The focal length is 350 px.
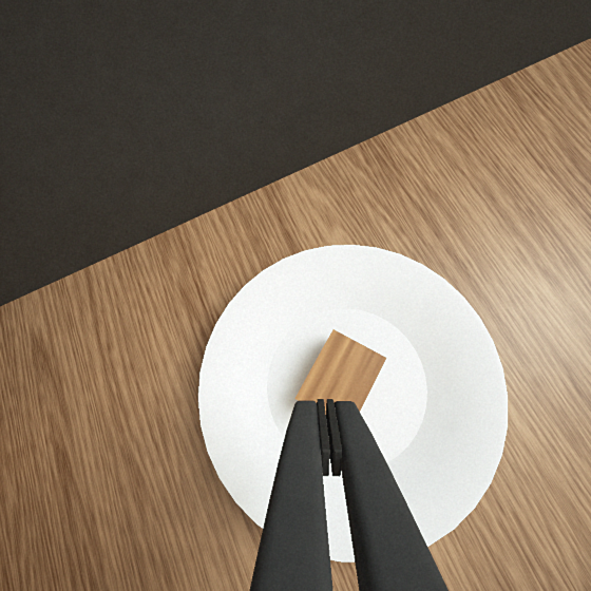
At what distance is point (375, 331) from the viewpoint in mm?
197

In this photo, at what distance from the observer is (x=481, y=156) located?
22.7cm

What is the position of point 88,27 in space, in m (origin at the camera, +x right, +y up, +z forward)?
(-0.071, 0.091, 0.120)

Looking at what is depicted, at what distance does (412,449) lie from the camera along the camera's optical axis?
17.7cm

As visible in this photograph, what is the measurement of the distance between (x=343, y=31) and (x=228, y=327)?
15.4 cm

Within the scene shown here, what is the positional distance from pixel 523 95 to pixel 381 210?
13.0 cm

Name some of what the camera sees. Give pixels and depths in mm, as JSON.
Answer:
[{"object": "block", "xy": [342, 372], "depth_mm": 173}, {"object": "plate", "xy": [408, 406], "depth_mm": 184}]

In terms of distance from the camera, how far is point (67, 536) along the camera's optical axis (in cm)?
18.5

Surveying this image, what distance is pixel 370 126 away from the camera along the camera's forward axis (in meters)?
0.229

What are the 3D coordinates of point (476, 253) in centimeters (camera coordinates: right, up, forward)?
(10.8, 2.5, 20.9)

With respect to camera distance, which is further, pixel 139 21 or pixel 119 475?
pixel 119 475

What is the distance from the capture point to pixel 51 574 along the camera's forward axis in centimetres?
18.1

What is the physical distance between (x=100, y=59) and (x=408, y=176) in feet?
0.578

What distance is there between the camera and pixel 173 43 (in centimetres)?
13.5

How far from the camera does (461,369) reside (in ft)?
0.588

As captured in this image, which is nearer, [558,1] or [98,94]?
[98,94]

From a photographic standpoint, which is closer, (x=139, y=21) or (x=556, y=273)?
(x=139, y=21)

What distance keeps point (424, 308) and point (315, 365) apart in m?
0.068
